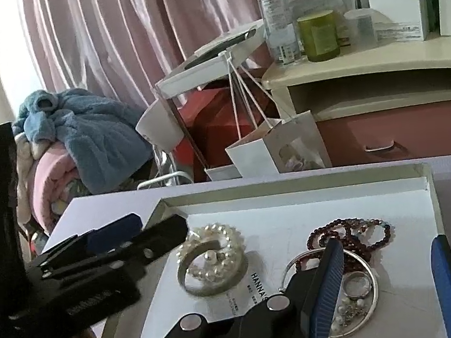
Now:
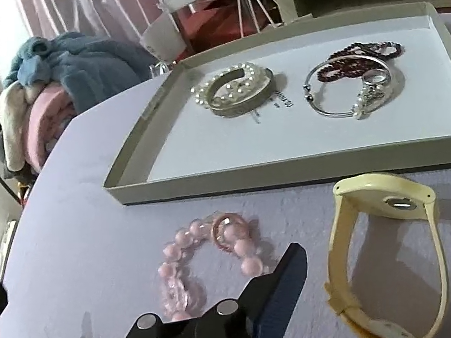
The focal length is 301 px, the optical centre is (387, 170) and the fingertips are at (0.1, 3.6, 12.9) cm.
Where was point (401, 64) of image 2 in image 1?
[388, 258]
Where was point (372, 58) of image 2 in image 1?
[355, 254]
